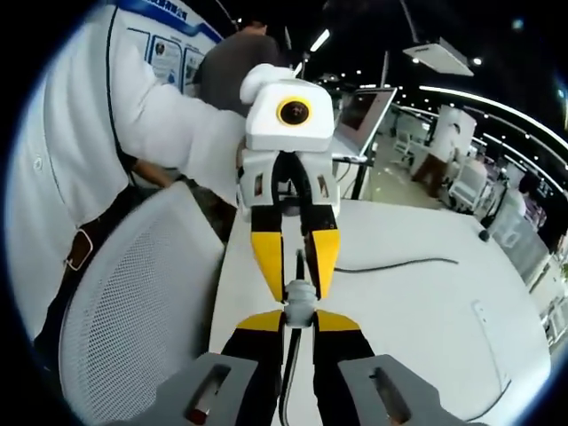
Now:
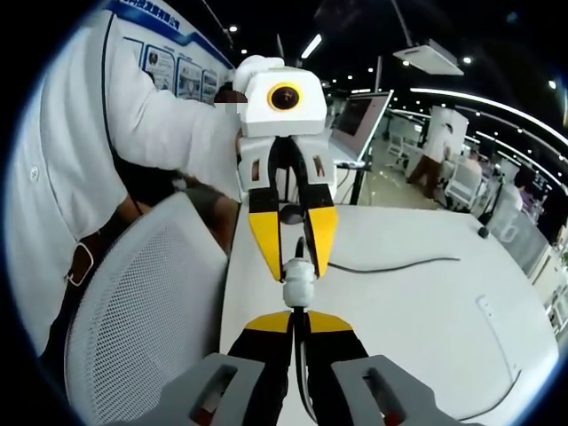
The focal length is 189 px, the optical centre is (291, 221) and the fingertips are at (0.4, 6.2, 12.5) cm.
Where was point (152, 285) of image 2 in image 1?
[148, 273]
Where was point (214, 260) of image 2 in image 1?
[210, 249]
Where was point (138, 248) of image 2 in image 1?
[135, 236]
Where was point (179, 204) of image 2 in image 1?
[178, 193]
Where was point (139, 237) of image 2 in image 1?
[137, 226]
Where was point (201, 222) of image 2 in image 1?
[199, 210]
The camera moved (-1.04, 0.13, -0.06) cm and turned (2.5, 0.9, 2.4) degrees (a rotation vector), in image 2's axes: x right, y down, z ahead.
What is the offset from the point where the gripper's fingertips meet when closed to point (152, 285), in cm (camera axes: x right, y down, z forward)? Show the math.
In image 1: (148, 273)
Lens distortion: too large to triangulate
Estimated depth ≈ 18.5 cm
Right of the camera ≈ -18.1 cm
Down from the camera ≈ 8.3 cm
From the fingertips = (right, down, depth) − fingertips = (-18.1, 8.3, 18.5) − (0.4, 6.2, 12.5) = (-18.5, 2.1, 6.0) cm
If I closed now, would that point be between the fingertips? no
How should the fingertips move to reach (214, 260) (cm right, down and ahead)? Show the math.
In image 1: (210, 249)
Lens distortion: small
With the camera's turn undone = (210, 249) rotated by (-2.5, -0.9, -2.4) degrees = (207, 261)
Shift in x = 207 − 214 = -7 px, too small to triangulate
Estimated depth ≈ 32.3 cm
Right of the camera ≈ -14.3 cm
Down from the camera ≈ 7.2 cm
From the fingertips = (right, down, depth) − fingertips = (-14.3, 7.2, 32.3) − (0.4, 6.2, 12.5) = (-14.7, 1.0, 19.8) cm
If I closed now, would that point be between the fingertips? no
